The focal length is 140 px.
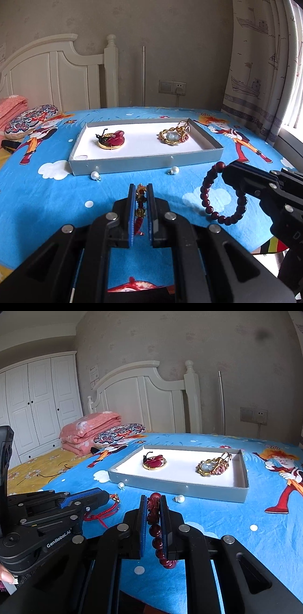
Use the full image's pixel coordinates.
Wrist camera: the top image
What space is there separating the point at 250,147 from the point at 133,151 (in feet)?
1.124

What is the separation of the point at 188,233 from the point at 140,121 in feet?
1.143

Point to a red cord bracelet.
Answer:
(141, 211)

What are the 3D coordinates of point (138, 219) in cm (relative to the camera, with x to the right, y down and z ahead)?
(-1.1, 6.0, 11.8)

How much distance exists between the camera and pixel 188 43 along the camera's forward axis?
712 mm

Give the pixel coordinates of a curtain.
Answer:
[258,70]

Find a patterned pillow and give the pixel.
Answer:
(32, 121)

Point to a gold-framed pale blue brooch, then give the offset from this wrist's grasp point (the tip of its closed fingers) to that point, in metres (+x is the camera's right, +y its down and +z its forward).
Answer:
(173, 136), offset (0.061, -0.071, 0.201)

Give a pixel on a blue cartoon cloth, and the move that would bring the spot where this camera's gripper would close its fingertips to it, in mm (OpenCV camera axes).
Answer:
[48,198], offset (-151, 38, 46)

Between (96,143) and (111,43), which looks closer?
(96,143)

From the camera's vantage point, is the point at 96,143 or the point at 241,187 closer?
the point at 241,187

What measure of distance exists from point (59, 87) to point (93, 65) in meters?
0.310

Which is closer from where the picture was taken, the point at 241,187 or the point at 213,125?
the point at 241,187

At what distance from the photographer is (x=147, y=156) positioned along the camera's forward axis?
0.774ft

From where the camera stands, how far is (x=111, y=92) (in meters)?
0.833

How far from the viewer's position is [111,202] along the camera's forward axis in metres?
0.190

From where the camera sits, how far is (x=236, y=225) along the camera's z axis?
0.158 meters

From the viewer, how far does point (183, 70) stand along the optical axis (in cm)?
81.0

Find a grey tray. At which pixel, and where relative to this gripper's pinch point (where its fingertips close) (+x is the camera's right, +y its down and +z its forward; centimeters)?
[142, 163], offset (-0.6, -1.6, 11.2)

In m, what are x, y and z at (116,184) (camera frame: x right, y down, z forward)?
(-0.056, 0.053, 0.220)

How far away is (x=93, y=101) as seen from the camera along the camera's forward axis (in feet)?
2.891

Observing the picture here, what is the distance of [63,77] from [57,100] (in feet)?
0.613

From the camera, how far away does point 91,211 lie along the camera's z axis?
17.2 centimetres
